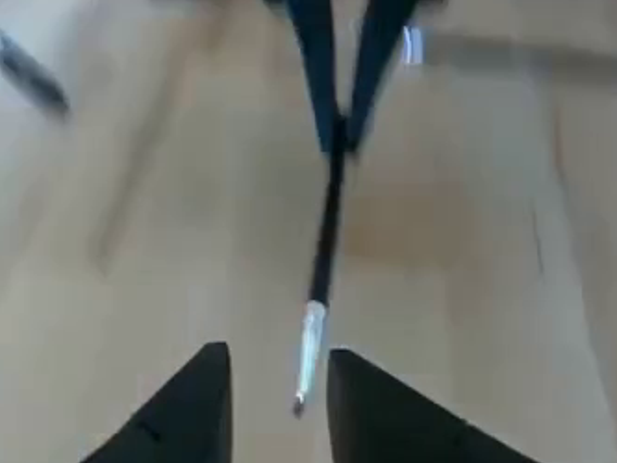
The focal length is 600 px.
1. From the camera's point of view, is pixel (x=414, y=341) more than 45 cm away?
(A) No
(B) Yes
A
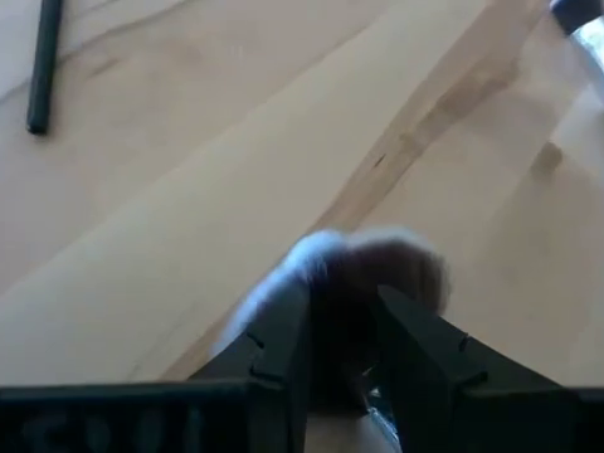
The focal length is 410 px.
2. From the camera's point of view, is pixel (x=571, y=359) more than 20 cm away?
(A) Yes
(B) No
B
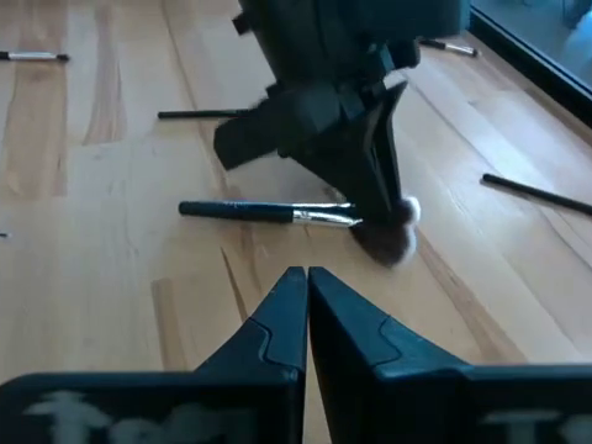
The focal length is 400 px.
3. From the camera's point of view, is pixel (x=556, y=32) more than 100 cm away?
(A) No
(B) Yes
B
